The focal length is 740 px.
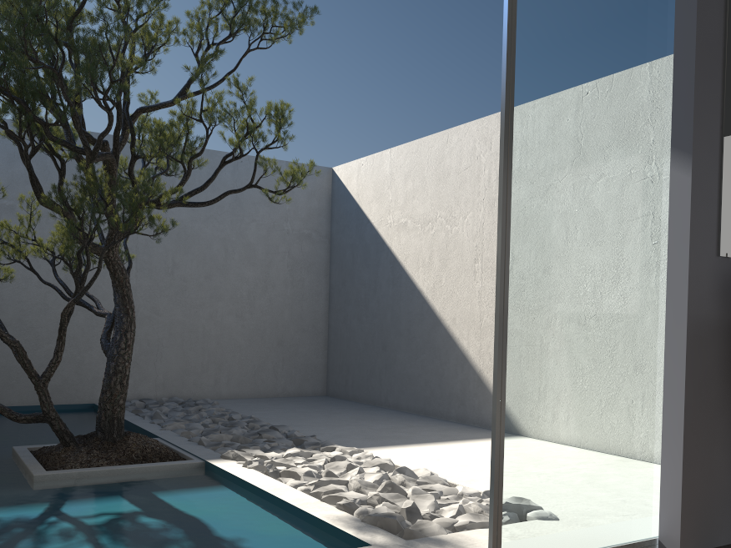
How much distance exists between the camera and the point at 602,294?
2.87 meters

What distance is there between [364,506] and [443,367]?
3510 mm

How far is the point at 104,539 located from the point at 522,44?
2581mm

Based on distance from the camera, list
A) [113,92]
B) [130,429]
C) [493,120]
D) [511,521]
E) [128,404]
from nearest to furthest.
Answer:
1. [511,521]
2. [113,92]
3. [130,429]
4. [493,120]
5. [128,404]

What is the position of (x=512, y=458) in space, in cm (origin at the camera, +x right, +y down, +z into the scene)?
(53, 66, 259)

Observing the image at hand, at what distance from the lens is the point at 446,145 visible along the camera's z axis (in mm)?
7126

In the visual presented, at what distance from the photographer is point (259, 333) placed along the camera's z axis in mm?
8416

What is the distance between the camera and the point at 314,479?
4.10 metres

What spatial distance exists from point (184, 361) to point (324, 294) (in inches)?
74.3

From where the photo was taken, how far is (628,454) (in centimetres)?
292

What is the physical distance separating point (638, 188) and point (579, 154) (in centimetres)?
35

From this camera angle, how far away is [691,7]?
120 inches

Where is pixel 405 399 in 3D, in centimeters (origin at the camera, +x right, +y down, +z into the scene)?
(40, 128, 745)

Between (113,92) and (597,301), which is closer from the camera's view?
(597,301)

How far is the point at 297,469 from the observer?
4208 mm

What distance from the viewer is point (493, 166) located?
6.54 metres

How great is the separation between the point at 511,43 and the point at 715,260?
126cm

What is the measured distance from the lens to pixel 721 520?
3040 millimetres

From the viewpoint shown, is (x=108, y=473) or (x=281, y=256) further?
(x=281, y=256)

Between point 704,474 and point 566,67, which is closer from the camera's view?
point 566,67

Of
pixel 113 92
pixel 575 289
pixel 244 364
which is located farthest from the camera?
pixel 244 364

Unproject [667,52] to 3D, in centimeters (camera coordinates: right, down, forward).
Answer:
(123, -90, 311)

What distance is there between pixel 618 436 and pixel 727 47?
1652 mm
